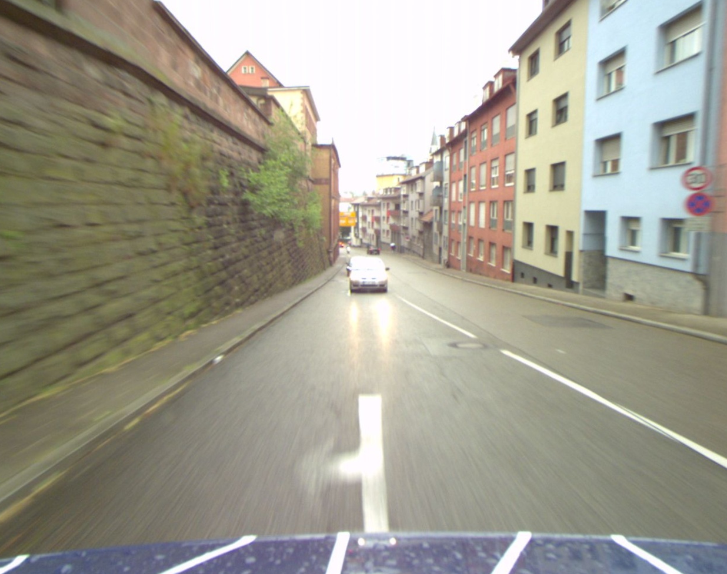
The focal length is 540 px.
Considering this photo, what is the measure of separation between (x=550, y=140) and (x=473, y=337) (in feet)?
54.7

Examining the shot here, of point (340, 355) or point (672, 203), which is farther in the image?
point (672, 203)

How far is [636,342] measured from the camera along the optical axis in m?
10.4

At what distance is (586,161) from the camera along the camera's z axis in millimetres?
20250

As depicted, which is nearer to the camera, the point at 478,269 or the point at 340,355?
the point at 340,355

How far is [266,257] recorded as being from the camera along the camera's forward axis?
1975 cm

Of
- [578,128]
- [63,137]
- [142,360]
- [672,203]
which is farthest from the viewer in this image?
[578,128]

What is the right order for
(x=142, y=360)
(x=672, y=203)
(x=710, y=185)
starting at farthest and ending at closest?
(x=672, y=203) > (x=710, y=185) > (x=142, y=360)

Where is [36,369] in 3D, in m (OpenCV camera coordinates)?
(-3.43, 0.85, 5.51)

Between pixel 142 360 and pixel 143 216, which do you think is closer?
pixel 142 360

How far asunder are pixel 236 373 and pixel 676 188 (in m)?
12.9

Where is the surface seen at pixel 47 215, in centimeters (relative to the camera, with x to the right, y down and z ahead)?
(-376, -86, 620)

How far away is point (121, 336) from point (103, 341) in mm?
501

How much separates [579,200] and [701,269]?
7.93m

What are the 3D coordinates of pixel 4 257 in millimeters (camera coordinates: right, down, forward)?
(-3687, -302, 5347)

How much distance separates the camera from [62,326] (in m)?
6.17

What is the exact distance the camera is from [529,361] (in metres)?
8.32

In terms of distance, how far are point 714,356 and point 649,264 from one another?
292 inches

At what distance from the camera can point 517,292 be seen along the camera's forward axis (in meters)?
23.8

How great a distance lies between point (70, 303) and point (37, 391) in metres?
1.26

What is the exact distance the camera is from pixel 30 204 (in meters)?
5.96

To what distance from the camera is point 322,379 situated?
7.38 meters

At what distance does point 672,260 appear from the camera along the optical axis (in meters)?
14.9
